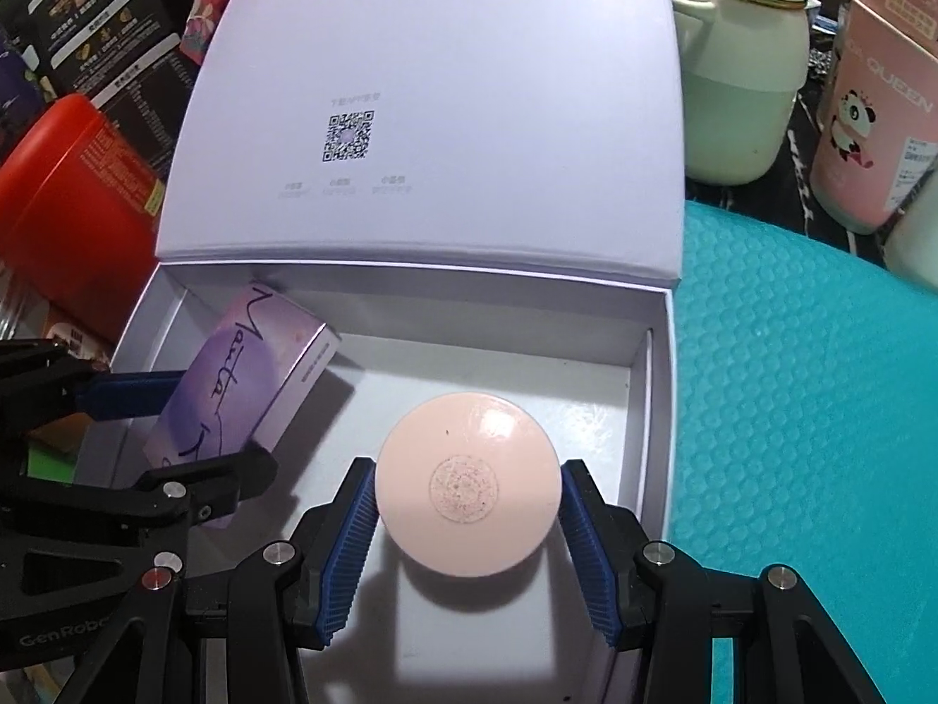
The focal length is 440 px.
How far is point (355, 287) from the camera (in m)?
0.155
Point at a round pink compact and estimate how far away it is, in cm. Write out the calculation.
Position in the image: (468, 471)
Edges: (375, 484), (561, 484)
Apparent span = 561 - 375 = 186 px
Physical span ≈ 4.7 cm
Distance = focal length · physical span / apparent span = 440 · 4.7 / 186 = 11.1 cm
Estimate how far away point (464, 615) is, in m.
0.136
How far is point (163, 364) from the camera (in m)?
0.179
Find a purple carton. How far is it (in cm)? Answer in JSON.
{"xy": [249, 379], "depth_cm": 14.3}
